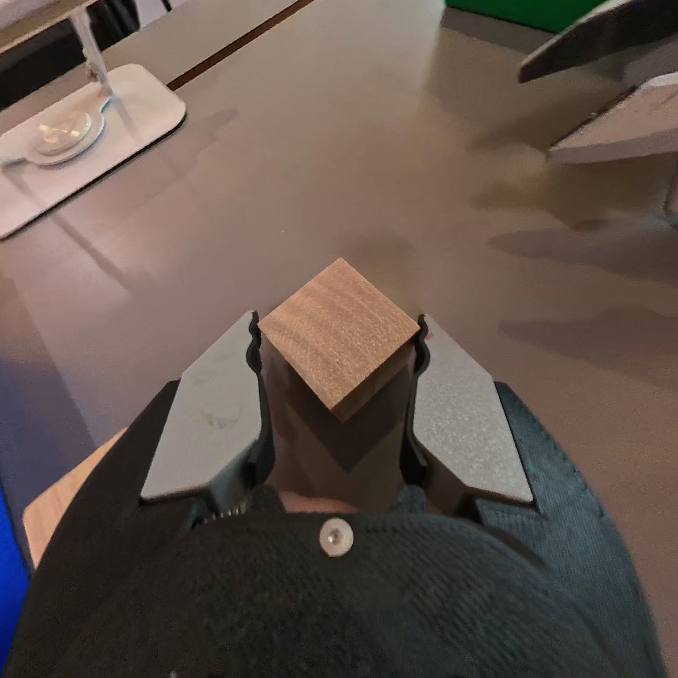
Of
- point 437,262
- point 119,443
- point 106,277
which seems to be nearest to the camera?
point 119,443

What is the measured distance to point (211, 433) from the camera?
0.239 feet

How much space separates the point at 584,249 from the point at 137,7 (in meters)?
2.44

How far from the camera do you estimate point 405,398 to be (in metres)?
0.16

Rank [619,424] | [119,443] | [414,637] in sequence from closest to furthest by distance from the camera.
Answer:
1. [414,637]
2. [119,443]
3. [619,424]

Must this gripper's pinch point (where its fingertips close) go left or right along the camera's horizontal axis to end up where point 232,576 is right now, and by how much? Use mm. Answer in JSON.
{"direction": "left", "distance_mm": 17}

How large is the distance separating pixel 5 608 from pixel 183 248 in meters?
0.22

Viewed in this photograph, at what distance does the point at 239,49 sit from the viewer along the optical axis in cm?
32.2

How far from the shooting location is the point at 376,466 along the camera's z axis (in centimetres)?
14.5

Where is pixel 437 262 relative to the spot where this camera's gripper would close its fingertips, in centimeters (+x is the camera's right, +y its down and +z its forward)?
(6.4, -3.5, 3.1)

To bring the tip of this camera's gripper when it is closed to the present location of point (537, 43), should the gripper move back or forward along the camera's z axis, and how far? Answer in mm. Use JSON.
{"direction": "forward", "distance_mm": 97}

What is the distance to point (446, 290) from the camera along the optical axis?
176mm

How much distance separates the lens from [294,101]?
0.27 metres

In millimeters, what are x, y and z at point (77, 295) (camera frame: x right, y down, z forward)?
(-202, -33, 220)

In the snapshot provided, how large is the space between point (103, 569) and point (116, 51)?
572 millimetres

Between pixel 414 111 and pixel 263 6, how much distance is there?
0.959 feet

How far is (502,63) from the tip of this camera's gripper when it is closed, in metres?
0.28

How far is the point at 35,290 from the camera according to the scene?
0.750 feet

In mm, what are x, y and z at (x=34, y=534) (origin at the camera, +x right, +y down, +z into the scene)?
(-116, 74, 108)

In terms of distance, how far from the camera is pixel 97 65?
28.0 cm

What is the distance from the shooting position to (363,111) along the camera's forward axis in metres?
0.25

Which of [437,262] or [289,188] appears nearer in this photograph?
[437,262]

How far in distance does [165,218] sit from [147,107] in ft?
0.54

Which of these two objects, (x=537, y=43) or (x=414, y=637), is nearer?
(x=414, y=637)

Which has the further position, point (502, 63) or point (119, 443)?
point (502, 63)

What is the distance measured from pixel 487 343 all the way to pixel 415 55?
0.29 metres

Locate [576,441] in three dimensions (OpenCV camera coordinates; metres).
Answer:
(0.114, 0.049, 0.136)
